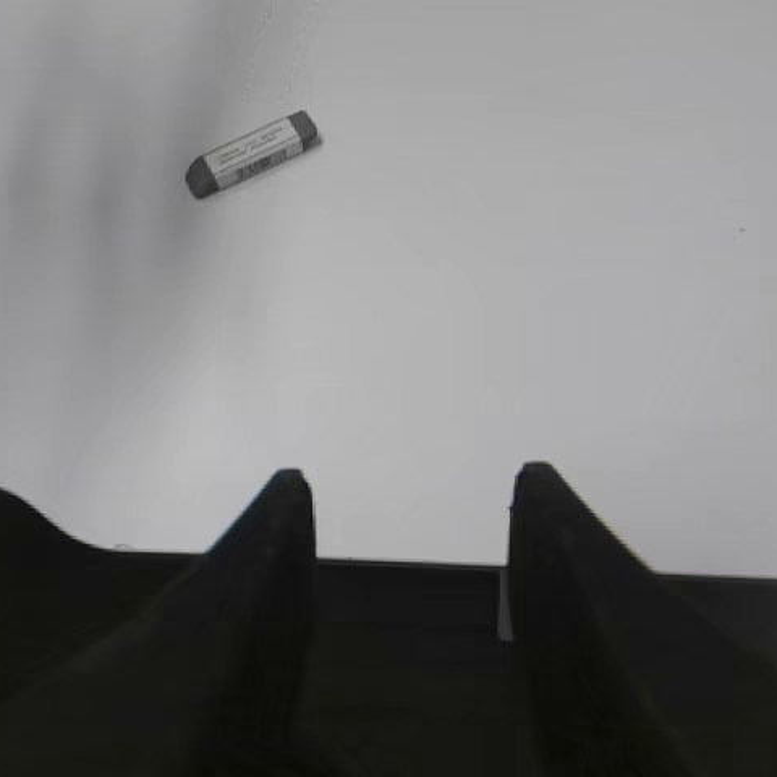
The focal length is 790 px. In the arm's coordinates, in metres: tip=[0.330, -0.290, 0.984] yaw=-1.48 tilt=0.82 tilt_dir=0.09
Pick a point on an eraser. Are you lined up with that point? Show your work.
Eraser: at (253, 154)
Going straight down, the gripper lands at: (412, 623)
Error right in the image ≈ -0.072 m
Error up in the image ≈ 0.206 m
Image right, in the arm's axes = (cos(yaw), sin(yaw)) = (cos(-1.48), sin(-1.48)) = (0.091, -0.996)
Image up, in the arm's axes = (-sin(yaw), cos(yaw)) = (0.996, 0.091)
Move = error right × image right + error up × image up = -0.072 × (0.091, -0.996) + 0.206 × (0.996, 0.091) = (0.199, 0.090) m
Goal = tip + move = (0.330, -0.290) + (0.199, 0.090) = (0.529, -0.200) m
Distance to move = √(0.199² + 0.090²) = 0.218 m
Lined up (within 0.02 m)? 0.218 ≥ 0.02, so no
